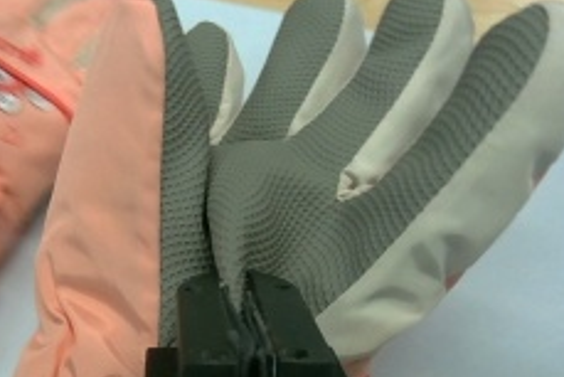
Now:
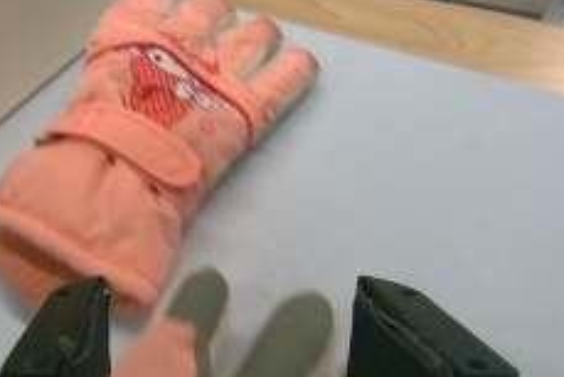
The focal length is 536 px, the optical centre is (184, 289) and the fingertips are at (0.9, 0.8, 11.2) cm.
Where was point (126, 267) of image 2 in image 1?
out of view
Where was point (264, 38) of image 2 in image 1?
[107, 11]
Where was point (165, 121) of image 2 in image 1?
out of view
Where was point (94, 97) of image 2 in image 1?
out of view
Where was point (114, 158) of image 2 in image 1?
out of view
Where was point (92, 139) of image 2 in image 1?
out of view
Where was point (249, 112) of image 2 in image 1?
[73, 109]
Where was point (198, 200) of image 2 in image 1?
[12, 226]
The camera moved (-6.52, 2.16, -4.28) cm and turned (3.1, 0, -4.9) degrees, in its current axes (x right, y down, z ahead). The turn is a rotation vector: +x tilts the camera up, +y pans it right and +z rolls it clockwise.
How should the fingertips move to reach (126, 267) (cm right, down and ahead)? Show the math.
Same point in image 1: out of view, so can't triangulate
Depth by eye ≈ 20.2 cm
Right of the camera = (x − centre x) × depth / focal length = (126 − 184) × 20.2 / 536 = -2.2 cm
Down from the camera = (y − centre y) × depth / focal length = (267 − 289) × 20.2 / 536 = -0.8 cm
From the fingertips = (right, down, depth) − fingertips = (-2.2, -0.8, 20.2) − (0.9, 0.8, 11.2) = (-3.1, -1.6, 9.0) cm
If I closed now, would that point be between the fingertips? no
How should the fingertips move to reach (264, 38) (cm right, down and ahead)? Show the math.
Same point in image 1: (107, 11)
Lens distortion: small
Corrected for the turn = (107, 11) rotated by (-3.1, 0, 4.9) degrees = (131, 41)
Shift in x = 131 − 264 = -133 px
Pixels from centre = 131 − 184 = -53 px
Depth = (focal length × move right − pixels from centre × move ahead) / shift = (536 × (-6.52) − (-53) × (-4.28)) / (-133) = (-3494.72 − 226.84) / (-133) = -3721.56 / (-133) = 28.0 cm
Right of the camera = (x − centre x) × depth / focal length = (264 − 184) × 28.0 / 536 = 4.2 cm
Down from the camera = (y − centre y) × depth / focal length = (38 − 289) × 28.0 / 536 = -13.1 cm
From the fingertips = (right, down, depth) − fingertips = (4.2, -13.1, 28.0) − (0.9, 0.8, 11.2) = (3.3, -13.9, 16.8) cm
If I closed now, would that point be between the fingertips? no
